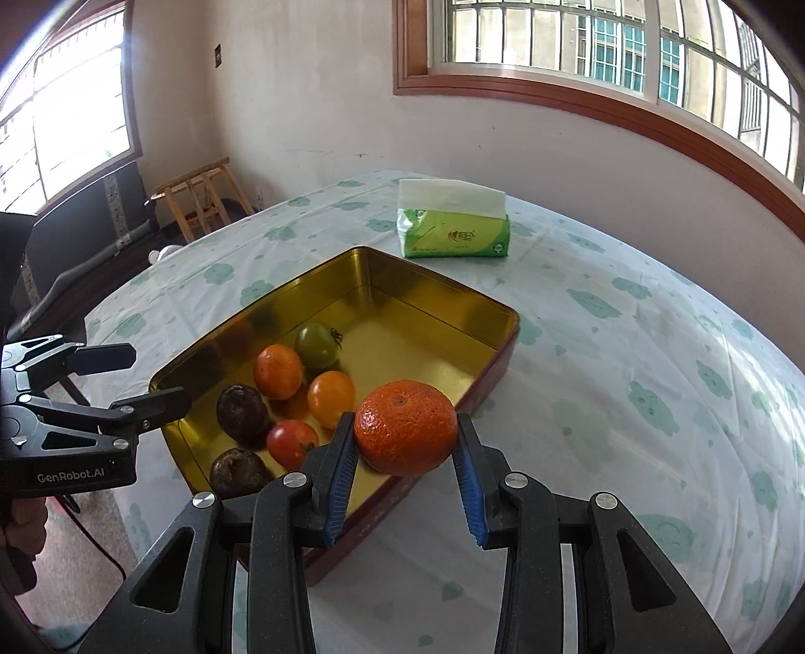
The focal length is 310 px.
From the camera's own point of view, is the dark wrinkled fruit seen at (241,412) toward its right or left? left
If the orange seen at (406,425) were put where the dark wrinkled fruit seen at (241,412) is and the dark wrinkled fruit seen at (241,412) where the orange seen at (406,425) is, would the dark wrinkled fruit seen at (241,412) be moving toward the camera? yes
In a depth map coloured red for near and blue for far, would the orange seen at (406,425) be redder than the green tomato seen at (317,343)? yes
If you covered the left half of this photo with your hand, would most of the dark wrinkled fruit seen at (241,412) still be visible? no
